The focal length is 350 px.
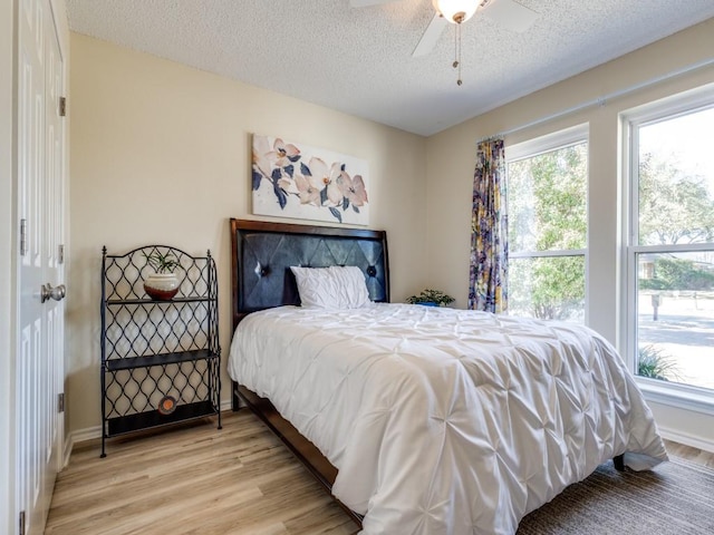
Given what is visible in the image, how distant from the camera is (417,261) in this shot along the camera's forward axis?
4.10 meters

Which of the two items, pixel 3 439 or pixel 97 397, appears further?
pixel 97 397

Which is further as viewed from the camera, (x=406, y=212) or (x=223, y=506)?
(x=406, y=212)

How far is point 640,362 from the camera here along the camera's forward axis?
104 inches

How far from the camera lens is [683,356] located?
245cm

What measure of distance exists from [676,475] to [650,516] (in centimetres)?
53

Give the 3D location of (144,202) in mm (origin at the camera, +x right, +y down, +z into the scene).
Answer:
(-1516, -465, 2523)

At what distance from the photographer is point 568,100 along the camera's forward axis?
291 cm

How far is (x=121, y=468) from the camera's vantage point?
195 centimetres

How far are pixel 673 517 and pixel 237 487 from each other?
6.54 ft

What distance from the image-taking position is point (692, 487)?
1.77m

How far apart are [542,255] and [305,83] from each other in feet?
8.40

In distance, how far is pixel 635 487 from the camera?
176cm

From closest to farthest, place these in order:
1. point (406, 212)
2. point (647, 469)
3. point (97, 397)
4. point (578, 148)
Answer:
1. point (647, 469)
2. point (97, 397)
3. point (578, 148)
4. point (406, 212)

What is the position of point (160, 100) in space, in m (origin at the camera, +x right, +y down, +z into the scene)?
(-1.45, -1.23, 2.61)

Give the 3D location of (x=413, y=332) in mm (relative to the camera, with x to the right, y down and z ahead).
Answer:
(277, 321, 1739)

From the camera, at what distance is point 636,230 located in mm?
2635

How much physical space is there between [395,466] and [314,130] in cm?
300

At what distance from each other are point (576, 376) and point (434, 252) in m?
2.55

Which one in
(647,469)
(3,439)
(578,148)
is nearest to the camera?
(3,439)

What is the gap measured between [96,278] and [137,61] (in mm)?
1562

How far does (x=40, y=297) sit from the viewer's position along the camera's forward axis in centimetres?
135

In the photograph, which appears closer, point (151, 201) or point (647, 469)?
point (647, 469)
